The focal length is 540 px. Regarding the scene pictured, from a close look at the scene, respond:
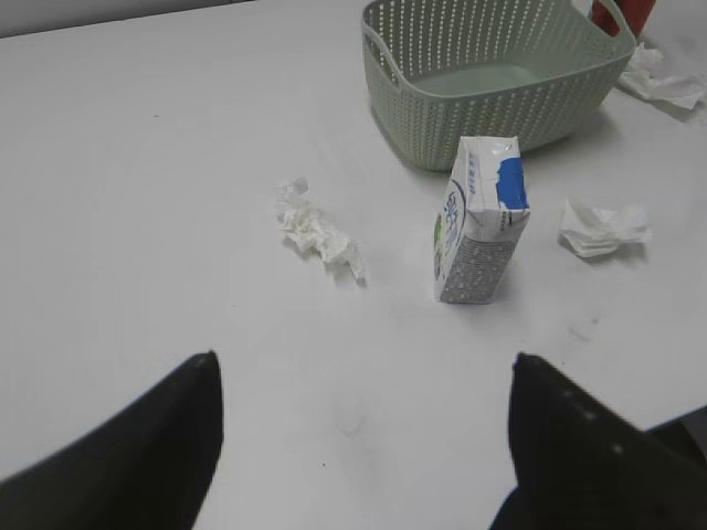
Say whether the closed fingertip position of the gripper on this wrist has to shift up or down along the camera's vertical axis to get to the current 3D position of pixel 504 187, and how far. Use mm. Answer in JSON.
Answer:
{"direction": "up", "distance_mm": 69}

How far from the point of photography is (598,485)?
8.0 cm

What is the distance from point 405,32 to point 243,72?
0.565ft

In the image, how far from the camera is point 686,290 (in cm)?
41.3

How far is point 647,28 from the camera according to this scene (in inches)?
24.81

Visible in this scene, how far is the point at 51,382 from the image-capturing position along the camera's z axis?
0.356m

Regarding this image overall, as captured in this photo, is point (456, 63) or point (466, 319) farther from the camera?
point (456, 63)

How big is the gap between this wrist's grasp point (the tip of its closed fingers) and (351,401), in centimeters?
24.3

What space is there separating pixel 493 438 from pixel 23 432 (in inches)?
11.44

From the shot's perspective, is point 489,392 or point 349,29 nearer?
point 489,392

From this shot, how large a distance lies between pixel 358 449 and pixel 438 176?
9.70 inches

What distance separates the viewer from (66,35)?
0.590m

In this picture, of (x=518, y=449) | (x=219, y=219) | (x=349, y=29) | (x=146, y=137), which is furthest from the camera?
(x=349, y=29)

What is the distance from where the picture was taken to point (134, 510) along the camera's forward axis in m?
0.079

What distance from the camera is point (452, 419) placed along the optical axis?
0.349m

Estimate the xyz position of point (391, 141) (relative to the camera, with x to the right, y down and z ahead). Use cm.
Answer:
(3.2, -9.8, 50.3)

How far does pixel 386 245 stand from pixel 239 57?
0.942ft

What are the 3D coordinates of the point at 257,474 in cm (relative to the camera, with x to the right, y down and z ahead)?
(-5.9, 13.5, 32.5)

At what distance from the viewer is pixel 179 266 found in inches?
16.27

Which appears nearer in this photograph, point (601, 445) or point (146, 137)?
point (601, 445)

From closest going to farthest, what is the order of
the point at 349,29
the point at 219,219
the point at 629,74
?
the point at 219,219 → the point at 629,74 → the point at 349,29

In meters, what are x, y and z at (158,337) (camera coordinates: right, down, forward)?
(-0.137, 0.062, 0.377)

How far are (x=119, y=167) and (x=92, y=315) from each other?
149mm

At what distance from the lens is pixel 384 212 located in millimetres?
451

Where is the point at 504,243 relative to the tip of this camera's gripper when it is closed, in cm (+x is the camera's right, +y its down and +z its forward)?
(8.9, -3.5, 21.4)

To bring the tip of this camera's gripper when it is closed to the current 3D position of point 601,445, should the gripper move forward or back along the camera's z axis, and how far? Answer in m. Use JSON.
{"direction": "back", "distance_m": 0.039}

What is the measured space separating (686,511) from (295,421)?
30.1 cm
